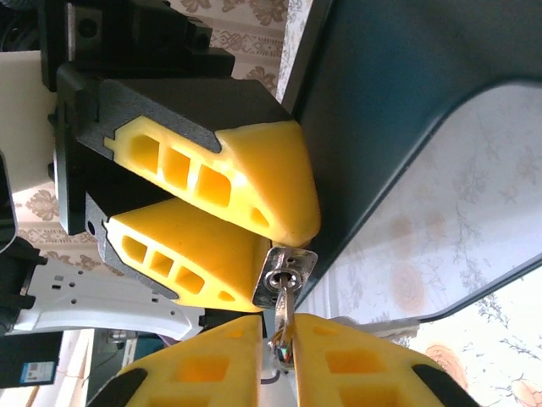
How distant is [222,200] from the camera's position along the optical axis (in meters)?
0.098

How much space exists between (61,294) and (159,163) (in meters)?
0.332

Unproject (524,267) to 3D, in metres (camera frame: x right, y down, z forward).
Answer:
(0.130, 0.033, 0.169)

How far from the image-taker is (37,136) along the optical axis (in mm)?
120

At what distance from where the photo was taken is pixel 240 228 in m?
0.132

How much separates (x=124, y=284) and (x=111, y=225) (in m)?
0.310

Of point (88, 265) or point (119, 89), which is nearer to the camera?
point (119, 89)

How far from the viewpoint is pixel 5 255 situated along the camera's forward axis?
1.075 feet

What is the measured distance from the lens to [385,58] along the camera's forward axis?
2.84 inches

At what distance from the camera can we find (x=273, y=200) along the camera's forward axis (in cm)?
9.1

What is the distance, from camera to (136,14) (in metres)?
0.107

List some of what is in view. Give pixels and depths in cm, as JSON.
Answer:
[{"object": "padlock", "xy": [284, 273], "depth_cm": 10.2}, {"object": "key", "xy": [284, 307], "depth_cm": 9.5}]

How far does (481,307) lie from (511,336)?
0.021 m

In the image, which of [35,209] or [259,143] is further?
[35,209]

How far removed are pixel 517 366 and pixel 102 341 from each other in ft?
3.520

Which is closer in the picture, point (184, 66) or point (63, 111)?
point (63, 111)

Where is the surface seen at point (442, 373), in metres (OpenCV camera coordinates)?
(0.031, 0.032, 0.061)

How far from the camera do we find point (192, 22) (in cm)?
12.8
